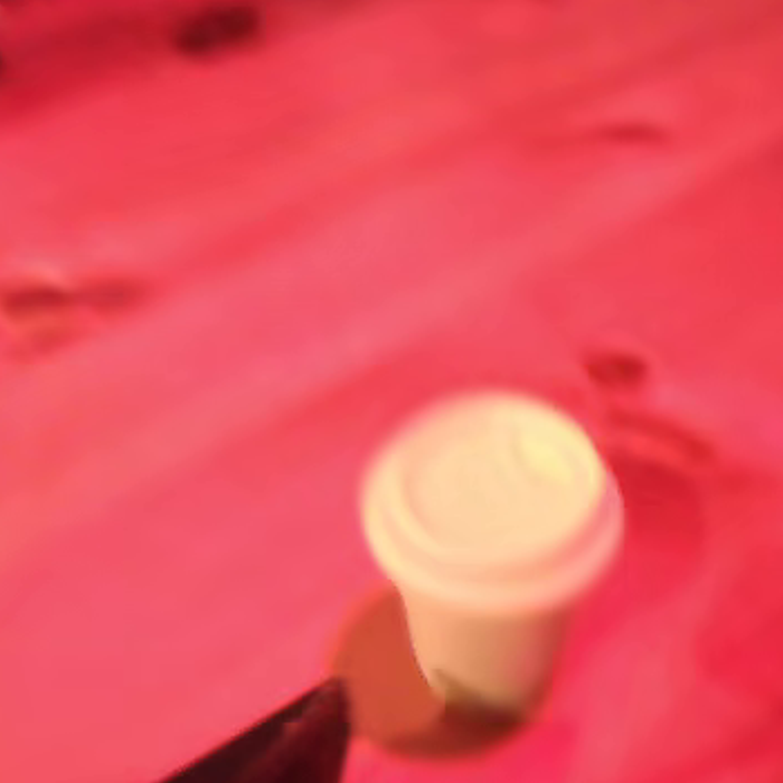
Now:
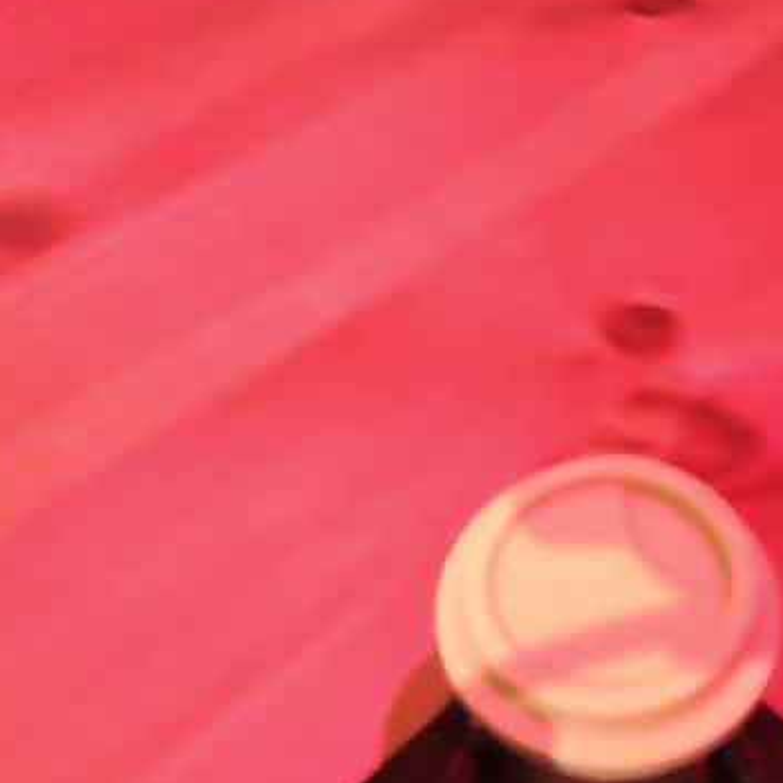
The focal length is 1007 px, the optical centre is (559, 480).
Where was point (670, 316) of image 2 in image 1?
[640, 362]
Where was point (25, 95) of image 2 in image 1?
[117, 199]
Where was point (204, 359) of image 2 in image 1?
[261, 390]
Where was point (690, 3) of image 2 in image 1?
[658, 134]
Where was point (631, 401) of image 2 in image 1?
[607, 422]
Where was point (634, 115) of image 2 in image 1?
[611, 215]
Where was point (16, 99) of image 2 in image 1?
[110, 202]
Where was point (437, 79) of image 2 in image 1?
[450, 189]
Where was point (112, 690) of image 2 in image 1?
[187, 625]
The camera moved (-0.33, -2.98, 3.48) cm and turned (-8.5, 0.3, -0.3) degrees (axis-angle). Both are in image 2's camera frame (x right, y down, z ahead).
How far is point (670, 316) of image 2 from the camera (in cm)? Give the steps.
In image 1: (640, 362)
Lens distortion: small
Without the rotation = (640, 362) rotated by (8.5, -0.3, 0.3) degrees = (638, 207)
Shift in y = 207 - 316 = -109 px
Pixels from centre = 207 - 480 = -273 px
Depth = (focal length * move down - pixels from centre * move ahead) / shift = (1007 * (-2.98) - (-273) * 3.48) / (-109) = (-3000.86 - (-950.04)) / (-109) = -2050.82 / (-109) = 18.8 cm
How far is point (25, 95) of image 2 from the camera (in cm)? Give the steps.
In image 1: (117, 199)
Lens distortion: small
Without the rotation = (117, 199) rotated by (8.5, -0.3, 0.3) degrees = (88, 26)
Shift in y = 26 - 95 = -69 px
Pixels from centre = 26 - 480 = -454 px
Depth = (focal length * move down - pixels from centre * move ahead) / shift = (1007 * (-2.98) - (-454) * 3.48) / (-69) = (-3000.86 - (-1579.92)) / (-69) = -1420.94 / (-69) = 20.6 cm
